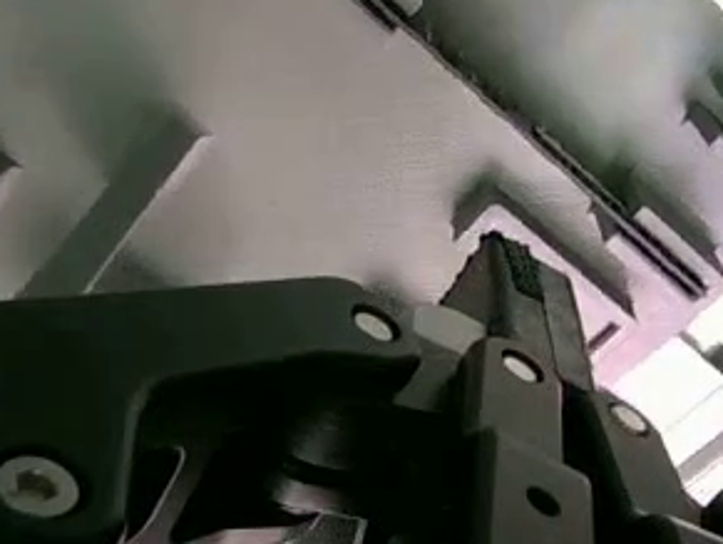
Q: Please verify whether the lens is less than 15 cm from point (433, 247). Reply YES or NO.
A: NO
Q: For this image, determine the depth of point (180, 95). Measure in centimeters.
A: about 27.4 cm
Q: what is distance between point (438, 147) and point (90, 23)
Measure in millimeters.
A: about 96 mm
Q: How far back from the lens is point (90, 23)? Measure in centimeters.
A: about 26.8 cm
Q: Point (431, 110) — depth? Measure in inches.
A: about 10.6 in
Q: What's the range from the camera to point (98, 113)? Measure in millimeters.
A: about 279 mm
